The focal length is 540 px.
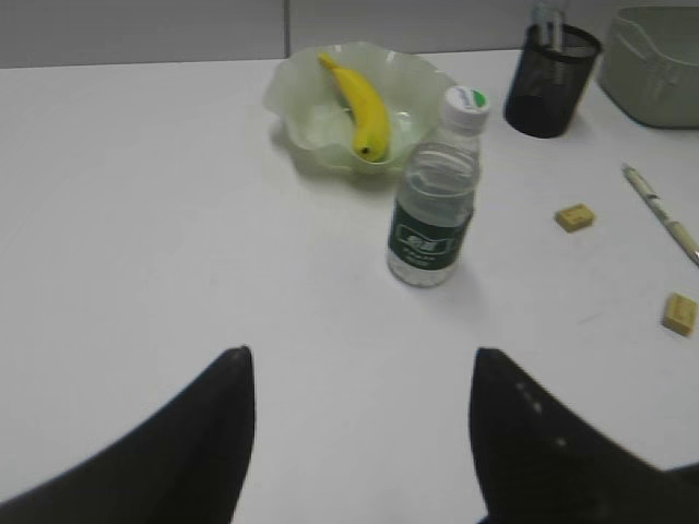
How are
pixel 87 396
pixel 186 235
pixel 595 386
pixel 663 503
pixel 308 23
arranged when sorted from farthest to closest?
pixel 308 23
pixel 186 235
pixel 595 386
pixel 87 396
pixel 663 503

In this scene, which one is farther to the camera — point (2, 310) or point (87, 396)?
point (2, 310)

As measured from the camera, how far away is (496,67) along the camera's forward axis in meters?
0.724

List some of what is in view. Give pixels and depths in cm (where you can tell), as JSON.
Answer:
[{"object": "plate", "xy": [312, 93], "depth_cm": 60.0}, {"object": "water bottle", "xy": [435, 197]}, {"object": "banana", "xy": [360, 105], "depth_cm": 57.3}]

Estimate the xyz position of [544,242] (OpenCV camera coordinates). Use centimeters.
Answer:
(18.2, 0.0, 50.3)

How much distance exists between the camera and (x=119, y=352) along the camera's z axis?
38.9 cm

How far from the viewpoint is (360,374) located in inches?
15.47

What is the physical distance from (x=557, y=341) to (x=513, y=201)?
16.3 cm

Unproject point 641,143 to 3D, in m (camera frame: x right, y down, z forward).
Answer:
(0.339, -0.115, 0.629)

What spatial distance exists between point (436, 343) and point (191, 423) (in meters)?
0.348

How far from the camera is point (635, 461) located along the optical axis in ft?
0.251

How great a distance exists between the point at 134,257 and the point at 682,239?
49.9 cm

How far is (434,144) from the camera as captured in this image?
370 millimetres

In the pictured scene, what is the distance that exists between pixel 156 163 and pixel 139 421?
270 mm

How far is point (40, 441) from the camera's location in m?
0.342

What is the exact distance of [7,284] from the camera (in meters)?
0.420

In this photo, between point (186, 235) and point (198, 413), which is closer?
point (198, 413)

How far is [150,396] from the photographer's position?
0.368 m
